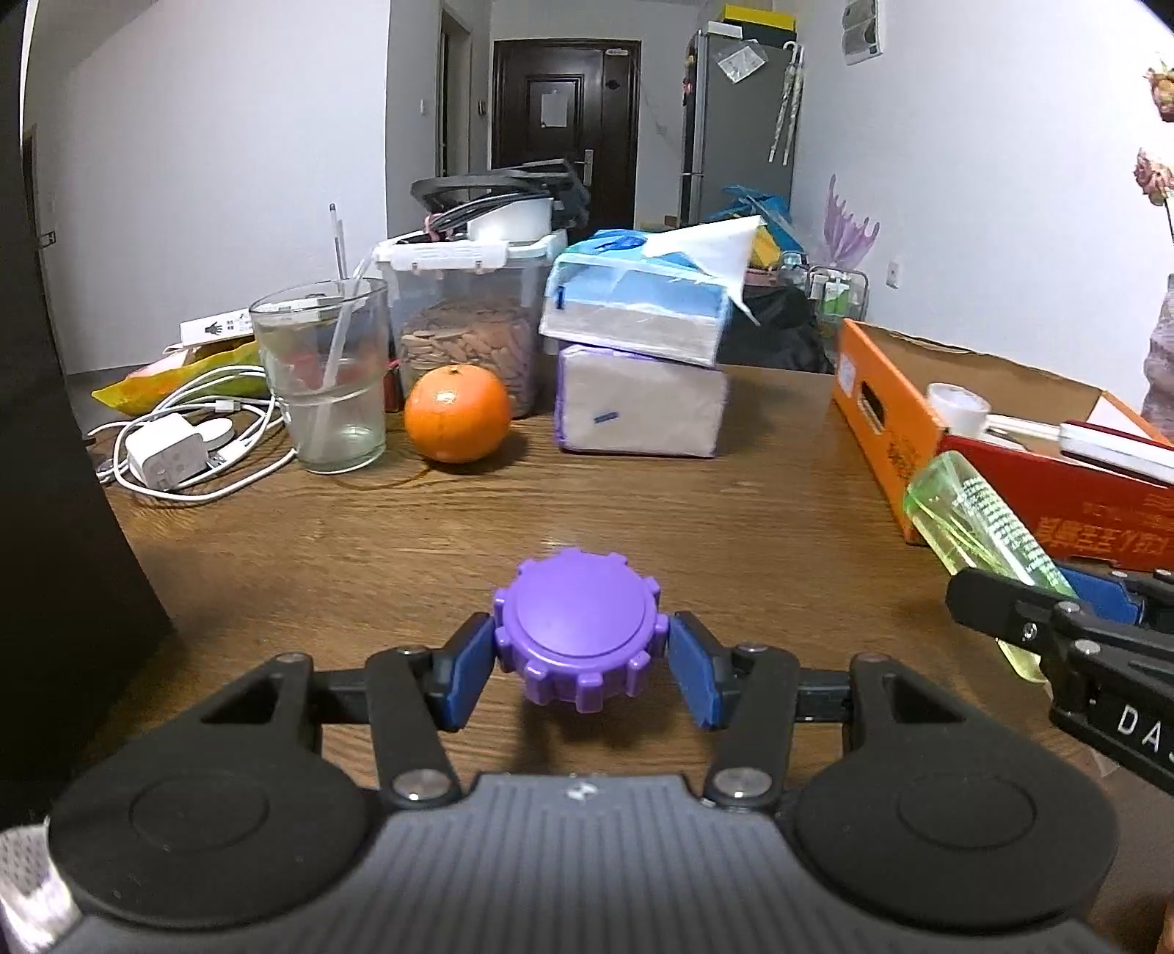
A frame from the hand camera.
To bring the tissue pack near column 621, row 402 over to the purple cap near column 580, row 627, does the robot need to move it down or up in the image?
down

Which way does the purple cap near column 580, row 627 need to move relative to the camera to reach the tissue pack, farther or closer?
farther

